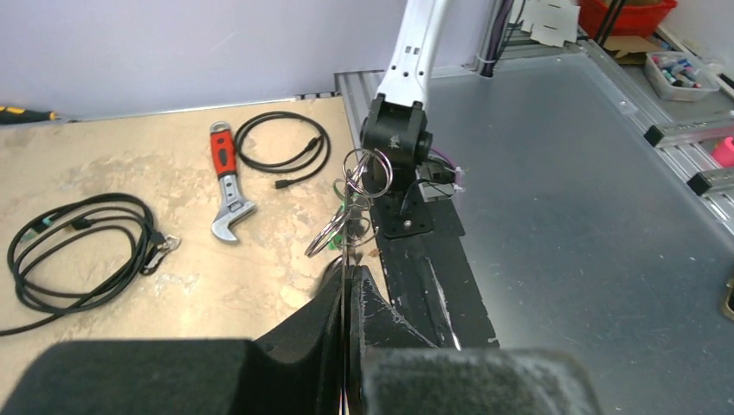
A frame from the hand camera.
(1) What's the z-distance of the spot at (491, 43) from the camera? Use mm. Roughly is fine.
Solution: Around 712 mm.
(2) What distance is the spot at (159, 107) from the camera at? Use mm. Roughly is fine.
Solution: Somewhere near 723 mm.
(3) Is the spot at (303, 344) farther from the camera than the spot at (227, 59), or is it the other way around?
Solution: I'd go with the spot at (227, 59).
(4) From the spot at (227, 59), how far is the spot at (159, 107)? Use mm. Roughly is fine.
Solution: It comes to 177 mm.
